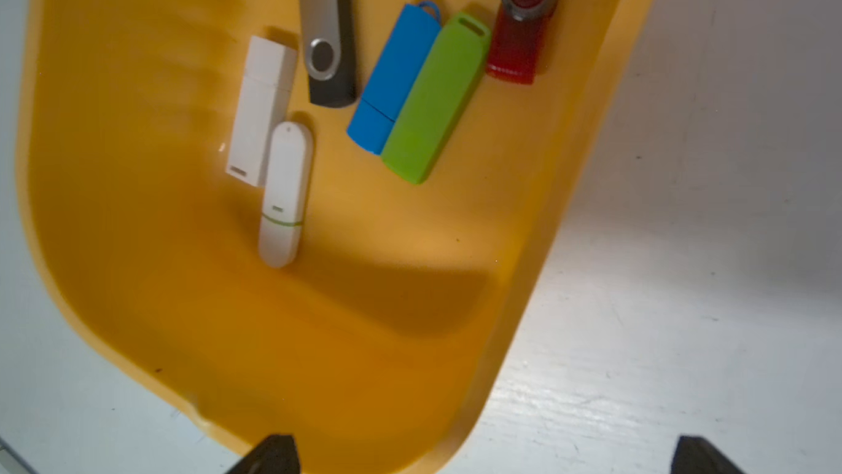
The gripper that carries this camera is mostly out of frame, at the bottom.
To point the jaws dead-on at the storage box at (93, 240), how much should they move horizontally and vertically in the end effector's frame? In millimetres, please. 126 mm to the left / 23 mm up
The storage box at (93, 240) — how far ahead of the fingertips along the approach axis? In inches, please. Approximately 2 in
